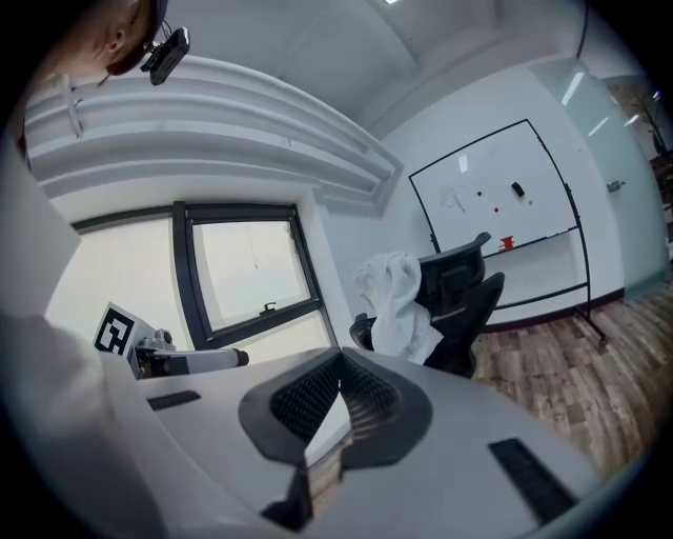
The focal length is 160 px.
Query: Does the spot at pixel (x=279, y=257) or the spot at pixel (x=399, y=157) sit farther from the camera?
Result: spot at pixel (x=399, y=157)
Query: Who is nearer to the camera, the spot at pixel (x=299, y=293) or the spot at pixel (x=379, y=347)?
Result: spot at pixel (x=379, y=347)
Query: How far does the spot at pixel (x=467, y=252) lie from the point of view of this shot (cm)? Just the number.
Result: 26
Query: camera to the spot at pixel (x=287, y=292) distance pls
(Unit: cm) Just the number.
Result: 119
Query: What distance separates the spot at pixel (x=289, y=264) from the camera (cm)? Just the number.
Result: 125
